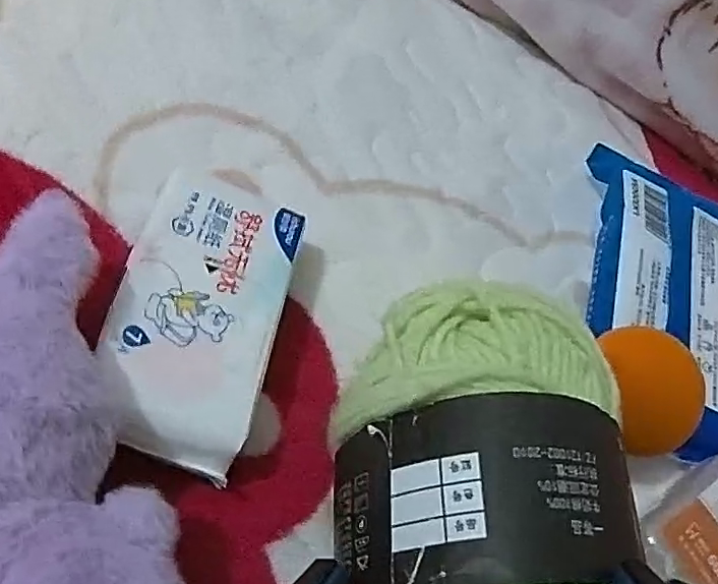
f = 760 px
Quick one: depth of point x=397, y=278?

About 24.3 cm.

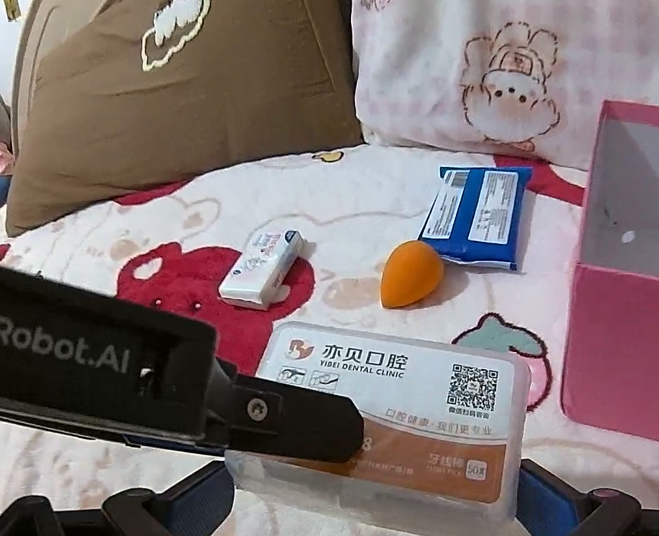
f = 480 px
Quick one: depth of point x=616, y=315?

About 17.3 cm.

